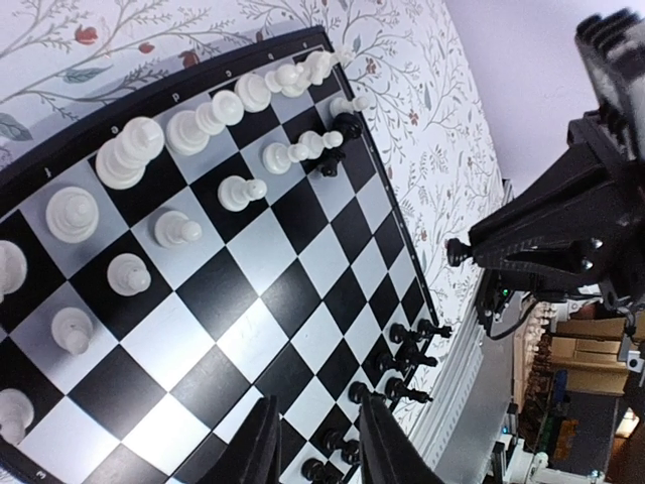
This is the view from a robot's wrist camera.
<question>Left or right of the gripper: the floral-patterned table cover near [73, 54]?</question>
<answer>Left</answer>
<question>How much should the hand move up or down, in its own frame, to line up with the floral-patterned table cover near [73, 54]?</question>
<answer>Up: 112 millimetres</answer>
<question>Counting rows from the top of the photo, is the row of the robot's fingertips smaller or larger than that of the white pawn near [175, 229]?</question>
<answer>Larger</answer>
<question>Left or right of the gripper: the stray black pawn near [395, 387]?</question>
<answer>Right</answer>
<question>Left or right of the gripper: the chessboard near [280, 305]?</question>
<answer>Left</answer>
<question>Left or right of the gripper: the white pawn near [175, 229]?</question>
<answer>Left</answer>
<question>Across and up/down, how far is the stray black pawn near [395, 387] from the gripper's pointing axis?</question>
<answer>Right: 58 millimetres, then down: 124 millimetres</answer>
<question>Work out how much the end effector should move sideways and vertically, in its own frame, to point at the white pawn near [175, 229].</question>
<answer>Left: 53 millimetres, then up: 39 millimetres</answer>
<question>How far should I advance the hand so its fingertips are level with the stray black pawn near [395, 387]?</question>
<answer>109 millimetres</answer>
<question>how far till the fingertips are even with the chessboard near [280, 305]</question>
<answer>79 millimetres</answer>
